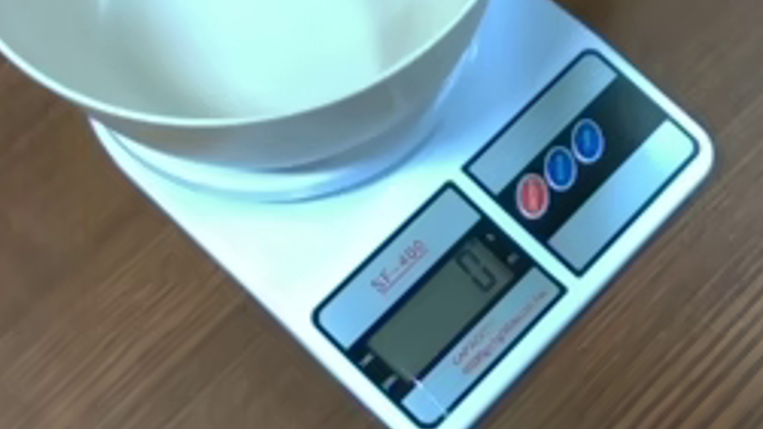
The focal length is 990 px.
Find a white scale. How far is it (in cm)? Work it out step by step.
Location: (430, 247)
Opposite edges: (260, 299), (551, 0)
Apparent size = sqrt((551 - 260)^2 + (299 - 0)^2) = 417 px
Physical size: about 15.0 cm
Depth = focal length * physical size / apparent size = 990 * 15.0 / 417 = 35.6 cm
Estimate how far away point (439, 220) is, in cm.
33.3
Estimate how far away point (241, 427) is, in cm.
33.4
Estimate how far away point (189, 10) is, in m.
0.34
